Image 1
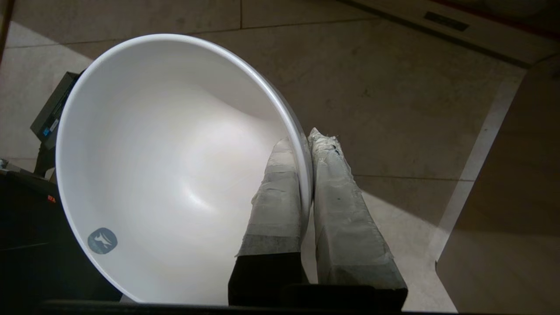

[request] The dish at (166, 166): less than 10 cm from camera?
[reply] No.
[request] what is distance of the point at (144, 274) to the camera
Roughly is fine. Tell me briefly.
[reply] 14 cm.
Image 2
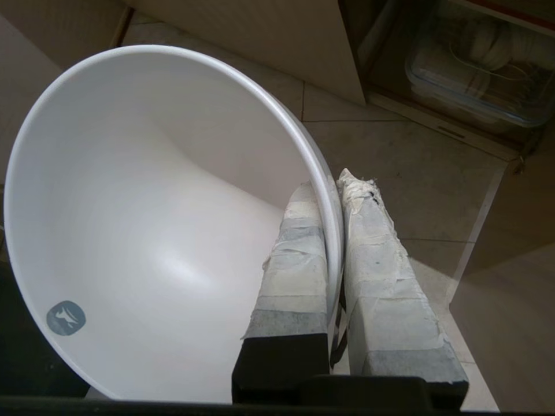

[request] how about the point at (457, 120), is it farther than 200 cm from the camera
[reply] No.
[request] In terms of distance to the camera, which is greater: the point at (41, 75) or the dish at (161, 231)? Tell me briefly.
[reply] The point at (41, 75), by depth.
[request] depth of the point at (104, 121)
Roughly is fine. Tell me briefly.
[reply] 14 cm from the camera.
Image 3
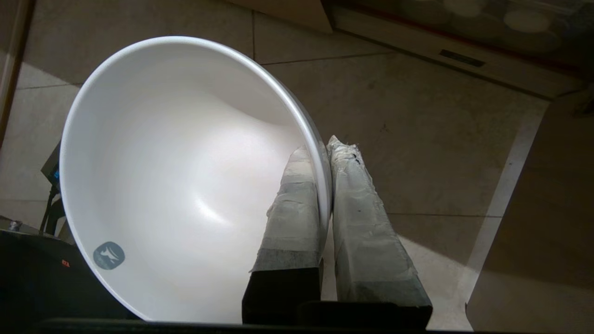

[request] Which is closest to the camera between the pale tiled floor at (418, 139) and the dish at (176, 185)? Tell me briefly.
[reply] Looks like the dish.
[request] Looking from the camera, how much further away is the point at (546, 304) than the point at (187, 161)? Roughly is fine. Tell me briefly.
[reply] That's about 20 cm.
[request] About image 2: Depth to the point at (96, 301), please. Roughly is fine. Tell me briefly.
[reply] About 16 cm.
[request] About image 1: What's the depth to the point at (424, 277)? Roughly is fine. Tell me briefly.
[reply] Roughly 61 cm.
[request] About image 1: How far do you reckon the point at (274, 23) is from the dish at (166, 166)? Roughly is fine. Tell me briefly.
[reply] Around 58 cm.
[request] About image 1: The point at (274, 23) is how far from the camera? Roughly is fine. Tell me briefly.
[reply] Around 64 cm.
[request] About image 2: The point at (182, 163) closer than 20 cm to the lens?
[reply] Yes.
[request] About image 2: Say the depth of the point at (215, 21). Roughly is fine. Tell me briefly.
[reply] The depth is 86 cm.
